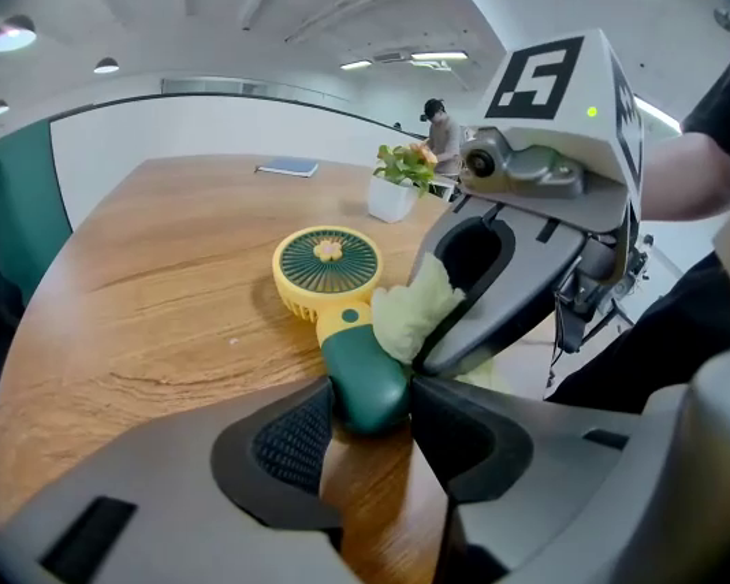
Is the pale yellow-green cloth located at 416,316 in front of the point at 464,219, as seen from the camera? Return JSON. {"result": true}
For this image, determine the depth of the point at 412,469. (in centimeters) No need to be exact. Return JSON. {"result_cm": 9}
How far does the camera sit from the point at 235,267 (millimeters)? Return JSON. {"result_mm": 171}
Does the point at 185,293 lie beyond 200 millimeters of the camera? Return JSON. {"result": false}
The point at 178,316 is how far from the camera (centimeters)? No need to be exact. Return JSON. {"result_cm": 12}
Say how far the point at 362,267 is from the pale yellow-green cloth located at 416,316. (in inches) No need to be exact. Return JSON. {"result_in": 2}
